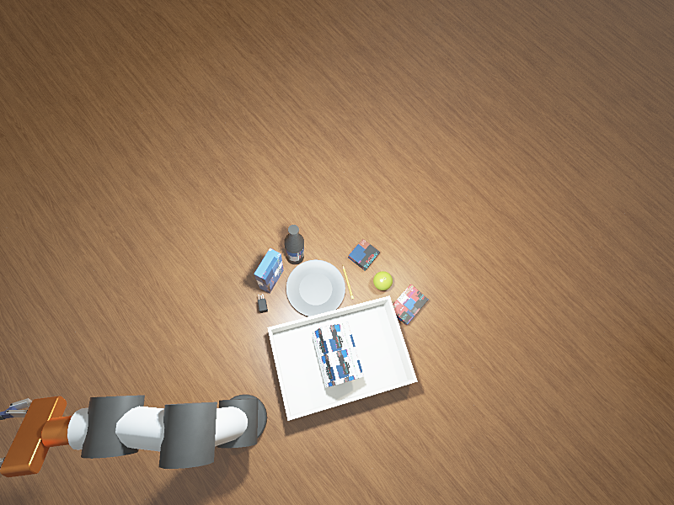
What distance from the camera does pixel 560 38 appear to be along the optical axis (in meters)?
1.738

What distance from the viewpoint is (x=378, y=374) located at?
1.193 meters

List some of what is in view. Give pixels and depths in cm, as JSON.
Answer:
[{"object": "bottle", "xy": [294, 246], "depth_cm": 114.3}, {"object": "box", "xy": [409, 304], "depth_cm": 125.6}]

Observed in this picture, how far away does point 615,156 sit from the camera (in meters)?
1.545

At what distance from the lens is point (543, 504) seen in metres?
1.115

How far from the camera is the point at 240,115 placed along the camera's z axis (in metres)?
1.466

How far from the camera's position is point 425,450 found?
3.727 feet

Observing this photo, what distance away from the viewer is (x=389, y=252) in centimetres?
133.2

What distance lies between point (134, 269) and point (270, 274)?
46.5 centimetres

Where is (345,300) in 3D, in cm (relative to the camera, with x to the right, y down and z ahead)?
(2.9, 15.4, 126.5)

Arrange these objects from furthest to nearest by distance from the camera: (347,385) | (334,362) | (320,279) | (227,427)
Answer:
(320,279)
(347,385)
(334,362)
(227,427)

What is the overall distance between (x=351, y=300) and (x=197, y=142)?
79.3 cm

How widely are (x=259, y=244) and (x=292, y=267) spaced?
5.42 inches

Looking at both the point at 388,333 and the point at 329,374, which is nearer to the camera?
the point at 329,374

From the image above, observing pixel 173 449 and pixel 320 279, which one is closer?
pixel 173 449

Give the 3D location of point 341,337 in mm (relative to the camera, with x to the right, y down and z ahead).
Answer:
(14, 248, 1146)

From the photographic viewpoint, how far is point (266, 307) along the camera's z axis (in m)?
1.201

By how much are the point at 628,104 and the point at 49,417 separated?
2.216m
